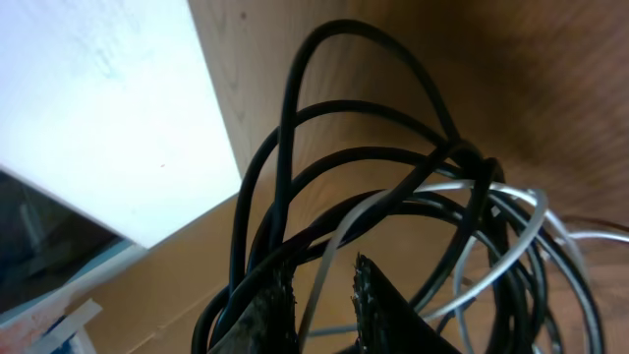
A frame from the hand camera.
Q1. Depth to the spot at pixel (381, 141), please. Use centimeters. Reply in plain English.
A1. The camera is separated from the spot at pixel (381, 141) by 24.5 cm.

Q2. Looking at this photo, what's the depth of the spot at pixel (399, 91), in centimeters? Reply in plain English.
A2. The spot at pixel (399, 91) appears at a camera distance of 20.0 cm.

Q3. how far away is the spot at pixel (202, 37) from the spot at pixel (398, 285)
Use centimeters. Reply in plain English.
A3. The spot at pixel (398, 285) and the spot at pixel (202, 37) sit about 45.6 cm from each other.

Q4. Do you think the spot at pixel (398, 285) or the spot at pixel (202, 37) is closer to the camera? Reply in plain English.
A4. Measured from the camera, the closer of the spot at pixel (398, 285) and the spot at pixel (202, 37) is the spot at pixel (398, 285).

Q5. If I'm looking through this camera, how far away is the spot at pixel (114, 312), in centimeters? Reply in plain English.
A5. In camera coordinates, the spot at pixel (114, 312) has a depth of 90.2 cm.

